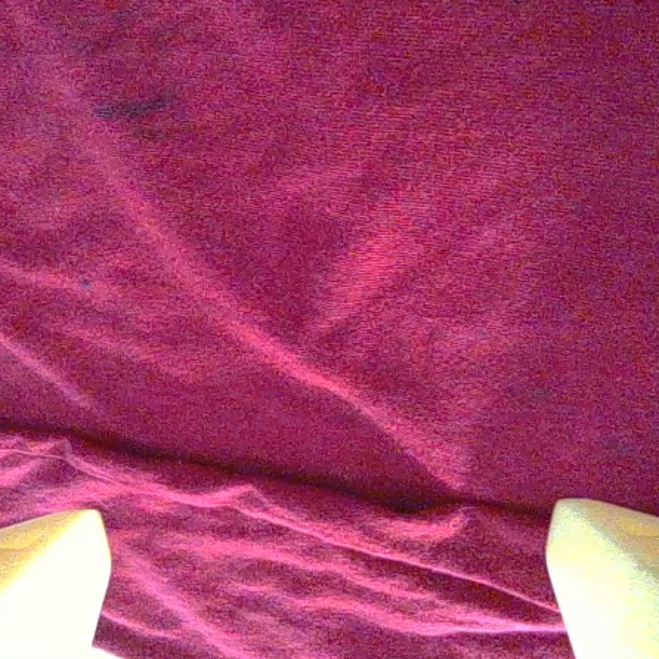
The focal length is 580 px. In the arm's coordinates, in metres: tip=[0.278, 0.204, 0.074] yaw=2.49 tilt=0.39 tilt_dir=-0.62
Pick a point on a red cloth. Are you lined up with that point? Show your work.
Red cloth: pixel (393, 240)
Going straight down, the gripper lands at: (416, 357)
Error right in the image ≈ -0.006 m
Error up in the image ≈ 0.029 m
Image right, in the arm's axes = (cos(yaw), sin(yaw)) = (cos(2.49), sin(2.49)) = (-0.795, 0.606)
Image up, in the arm's axes = (-sin(yaw), cos(yaw)) = (-0.606, -0.795)
Move = error right · image right + error up · image up = -0.006 · (-0.795, 0.606) + 0.029 · (-0.606, -0.795) = (-0.013, -0.027) m
Goal = tip + move = (0.278, 0.204) + (-0.013, -0.027) = (0.265, 0.177) m
Distance to move = √((-0.013)² + (-0.027)²) = 0.030 m
Lined up (within 0.02 m)? 0.030 ≥ 0.02, so no
